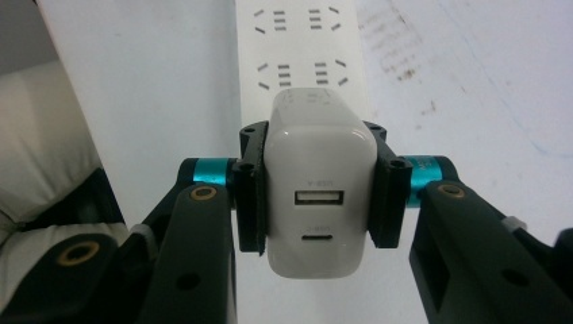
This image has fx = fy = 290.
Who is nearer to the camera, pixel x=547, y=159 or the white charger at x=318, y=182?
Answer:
The white charger at x=318, y=182
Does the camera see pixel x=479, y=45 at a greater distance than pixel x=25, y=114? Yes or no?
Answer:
No
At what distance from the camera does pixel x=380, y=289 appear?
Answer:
20.4 cm
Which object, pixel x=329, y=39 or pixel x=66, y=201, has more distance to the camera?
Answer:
Pixel x=66, y=201
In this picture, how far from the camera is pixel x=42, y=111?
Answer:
33.7 cm
